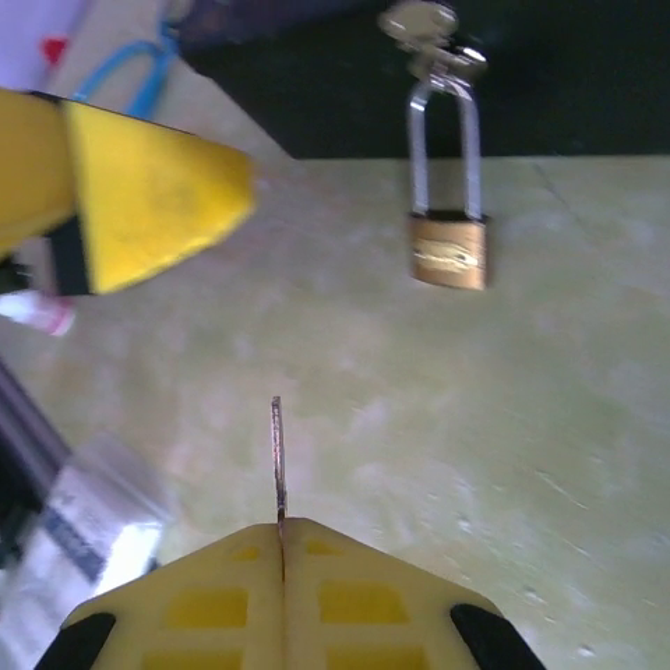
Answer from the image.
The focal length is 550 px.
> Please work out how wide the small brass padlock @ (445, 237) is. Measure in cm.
2.4 centimetres
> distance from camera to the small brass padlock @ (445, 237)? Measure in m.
0.194 metres
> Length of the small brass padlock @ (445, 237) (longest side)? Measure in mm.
72 millimetres
